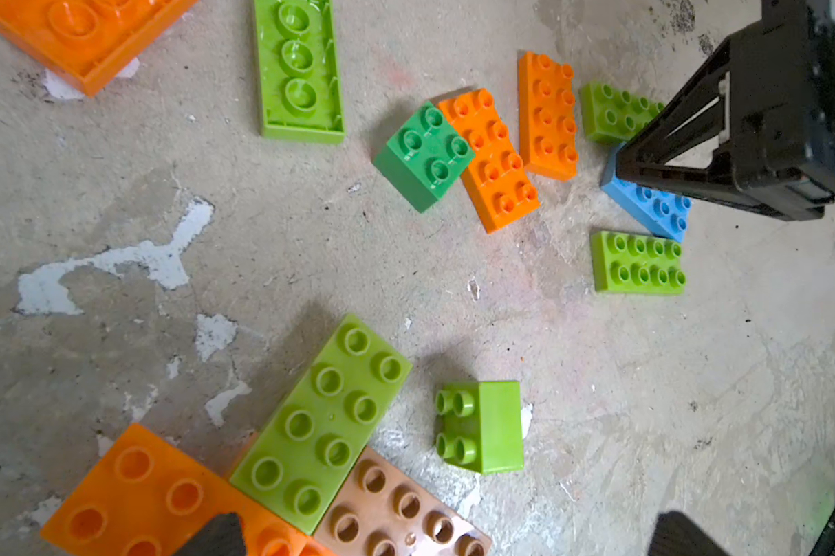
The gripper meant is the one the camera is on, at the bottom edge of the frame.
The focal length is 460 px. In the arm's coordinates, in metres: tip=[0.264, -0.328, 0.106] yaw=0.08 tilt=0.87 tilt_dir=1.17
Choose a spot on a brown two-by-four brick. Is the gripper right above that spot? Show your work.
Brown two-by-four brick: at (402, 535)
Spot straight below the gripper: (349, 490)
Offset right in the picture ≈ 0.020 m
Offset up in the picture ≈ -0.016 m
Picture right, in the arm's axes = (cos(yaw), sin(yaw)) = (cos(0.08), sin(0.08)) = (0.997, 0.080)
Picture up, in the arm's axes = (-sin(yaw), cos(yaw)) = (-0.080, 0.997)
Move = offset right · picture right + offset up · picture up = 0.020 · (0.997, 0.080) + (-0.016) · (-0.080, 0.997) = (0.021, -0.014) m
New position = tip + move = (0.264, -0.328) + (0.021, -0.014) = (0.285, -0.342) m
Distance to move = √(0.021² + (-0.014)²) = 0.025 m
Lined up (within 0.02 m)? 0.025 ≥ 0.02, so no
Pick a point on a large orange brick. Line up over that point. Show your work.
Large orange brick: at (144, 503)
Spot straight below the gripper: (349, 490)
Offset right in the picture ≈ -0.060 m
Offset up in the picture ≈ 0.001 m
Picture right, in the arm's axes = (cos(yaw), sin(yaw)) = (cos(0.08), sin(0.08)) = (0.997, 0.080)
Picture up, in the arm's axes = (-sin(yaw), cos(yaw)) = (-0.080, 0.997)
Move = offset right · picture right + offset up · picture up = -0.060 · (0.997, 0.080) + 0.001 · (-0.080, 0.997) = (-0.060, -0.004) m
New position = tip + move = (0.264, -0.328) + (-0.060, -0.004) = (0.204, -0.332) m
Distance to move = √((-0.060)² + (-0.004)²) = 0.060 m
Lined up already (within 0.02 m)? 0.060 ≥ 0.02, so no
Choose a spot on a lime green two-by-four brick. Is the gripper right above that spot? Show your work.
Lime green two-by-four brick: at (325, 423)
Spot straight below the gripper: (349, 490)
Offset right in the picture ≈ -0.010 m
Offset up in the picture ≈ 0.021 m
Picture right, in the arm's axes = (cos(yaw), sin(yaw)) = (cos(0.08), sin(0.08)) = (0.997, 0.080)
Picture up, in the arm's axes = (-sin(yaw), cos(yaw)) = (-0.080, 0.997)
Move = offset right · picture right + offset up · picture up = -0.010 · (0.997, 0.080) + 0.021 · (-0.080, 0.997) = (-0.012, 0.020) m
New position = tip + move = (0.264, -0.328) + (-0.012, 0.020) = (0.252, -0.308) m
Distance to move = √((-0.012)² + 0.020²) = 0.023 m
Lined up (within 0.02 m)? 0.023 ≥ 0.02, so no
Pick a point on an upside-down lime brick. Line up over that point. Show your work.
Upside-down lime brick: at (296, 56)
Spot straight below the gripper: (349, 490)
Offset right in the picture ≈ -0.029 m
Offset up in the picture ≈ 0.158 m
Picture right, in the arm's axes = (cos(yaw), sin(yaw)) = (cos(0.08), sin(0.08)) = (0.997, 0.080)
Picture up, in the arm's axes = (-sin(yaw), cos(yaw)) = (-0.080, 0.997)
Move = offset right · picture right + offset up · picture up = -0.029 · (0.997, 0.080) + 0.158 · (-0.080, 0.997) = (-0.042, 0.155) m
New position = tip + move = (0.264, -0.328) + (-0.042, 0.155) = (0.222, -0.173) m
Distance to move = √((-0.042)² + 0.155²) = 0.161 m
Lined up already (within 0.02 m)? 0.161 ≥ 0.02, so no
